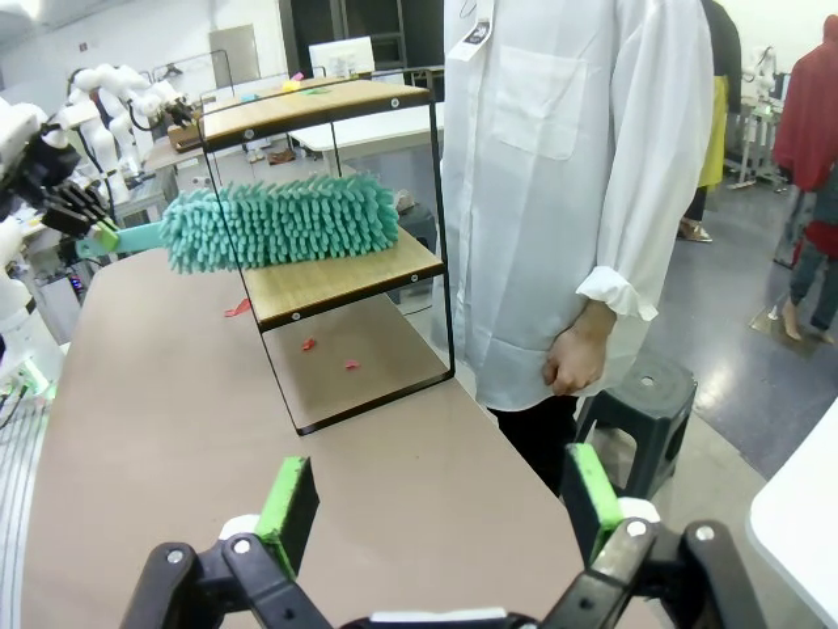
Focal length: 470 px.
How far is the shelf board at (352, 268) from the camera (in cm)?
51.7
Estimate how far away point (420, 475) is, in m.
0.47
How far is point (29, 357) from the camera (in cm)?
78.8
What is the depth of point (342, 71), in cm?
494.9
